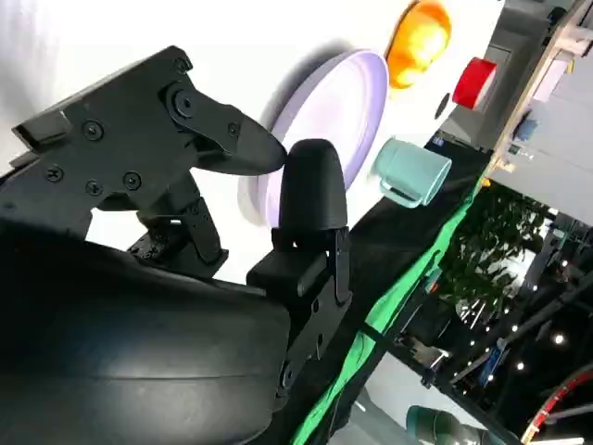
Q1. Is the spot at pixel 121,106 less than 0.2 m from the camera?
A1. yes

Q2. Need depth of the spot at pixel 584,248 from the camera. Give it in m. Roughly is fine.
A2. It's about 4.47 m away.

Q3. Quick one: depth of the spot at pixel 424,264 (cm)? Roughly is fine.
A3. Roughly 108 cm.

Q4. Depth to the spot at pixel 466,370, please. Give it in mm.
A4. Roughly 5101 mm.

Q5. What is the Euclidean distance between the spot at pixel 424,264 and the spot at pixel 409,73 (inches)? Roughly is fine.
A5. roughly 31 in

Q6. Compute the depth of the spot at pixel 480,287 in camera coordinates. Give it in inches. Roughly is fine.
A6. 160 in, roughly.

